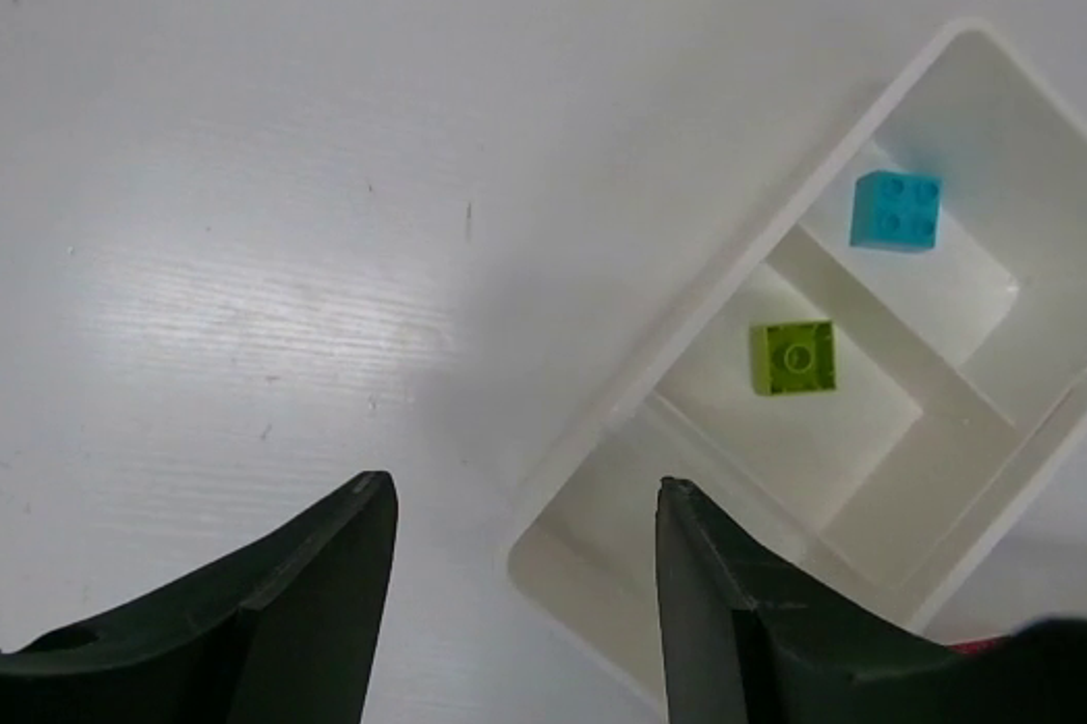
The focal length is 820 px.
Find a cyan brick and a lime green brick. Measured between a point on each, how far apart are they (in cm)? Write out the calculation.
Cyan brick: pixel (897, 210), depth ≈ 36.0 cm
Lime green brick: pixel (795, 357), depth ≈ 36.3 cm
Offset across the image ≈ 7.9 cm
Depth offset = 36.3 - 36.0 = 0.3 cm
Total distance = √(offset across the image² + depth offset²) = √(7.9² + 0.3²) = 7.9 cm
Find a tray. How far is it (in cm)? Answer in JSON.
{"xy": [714, 291], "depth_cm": 28.6}
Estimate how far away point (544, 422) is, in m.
0.377
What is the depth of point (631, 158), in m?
0.371
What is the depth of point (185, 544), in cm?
36.7
